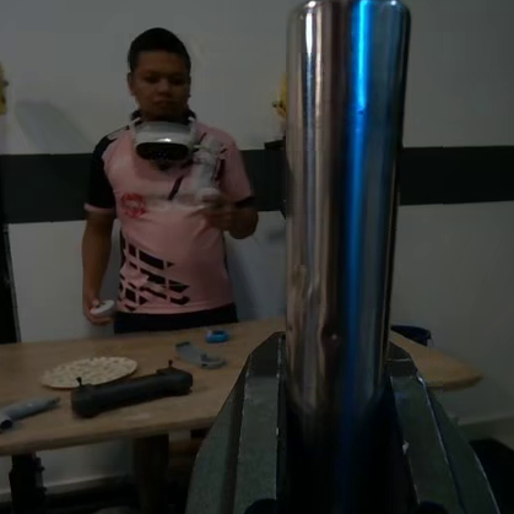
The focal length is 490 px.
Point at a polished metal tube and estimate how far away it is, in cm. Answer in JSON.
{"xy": [347, 39], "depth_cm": 6.6}
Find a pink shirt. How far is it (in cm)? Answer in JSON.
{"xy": [172, 272], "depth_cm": 124.4}
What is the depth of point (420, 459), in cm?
6.6
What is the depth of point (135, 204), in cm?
122.1
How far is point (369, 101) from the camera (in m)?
0.067
